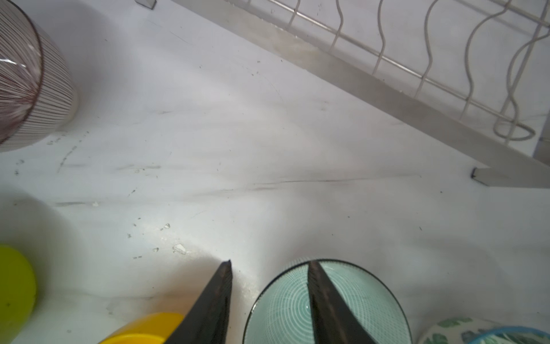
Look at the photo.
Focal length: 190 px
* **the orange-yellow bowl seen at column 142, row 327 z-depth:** 13.7 centimeters
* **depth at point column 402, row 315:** 13.6 centimeters
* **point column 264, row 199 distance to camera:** 18.9 centimeters
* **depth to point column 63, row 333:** 18.5 centimeters
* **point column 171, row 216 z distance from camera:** 18.9 centimeters
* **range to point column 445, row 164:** 18.9 centimeters
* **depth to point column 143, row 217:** 18.9 centimeters
